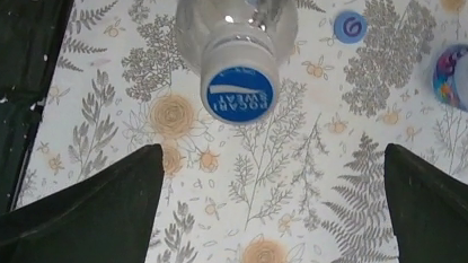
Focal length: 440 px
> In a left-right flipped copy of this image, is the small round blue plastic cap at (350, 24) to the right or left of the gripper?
left
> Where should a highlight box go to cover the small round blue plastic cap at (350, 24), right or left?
right
